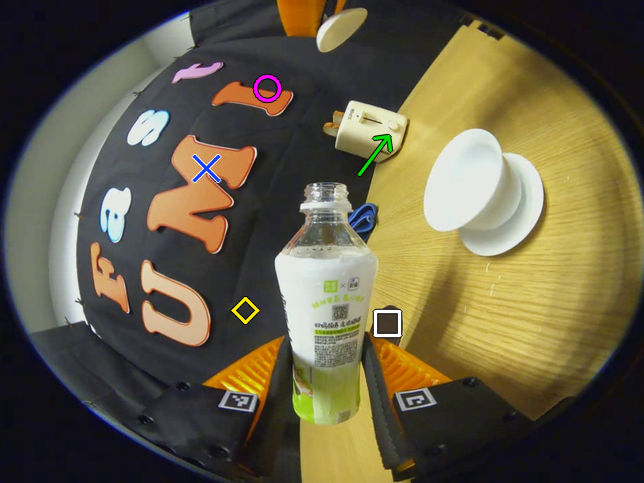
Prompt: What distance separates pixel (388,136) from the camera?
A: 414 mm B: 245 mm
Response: A: 414 mm

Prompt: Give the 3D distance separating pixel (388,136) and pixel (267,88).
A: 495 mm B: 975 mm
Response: A: 495 mm

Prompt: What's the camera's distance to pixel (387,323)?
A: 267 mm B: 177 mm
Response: A: 267 mm

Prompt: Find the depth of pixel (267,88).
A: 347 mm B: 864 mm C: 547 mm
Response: C: 547 mm

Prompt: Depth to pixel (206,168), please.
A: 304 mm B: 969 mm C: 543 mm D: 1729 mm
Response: C: 543 mm

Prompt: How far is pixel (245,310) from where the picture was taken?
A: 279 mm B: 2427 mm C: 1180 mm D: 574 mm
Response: D: 574 mm

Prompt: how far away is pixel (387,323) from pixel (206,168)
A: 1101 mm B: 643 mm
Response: B: 643 mm

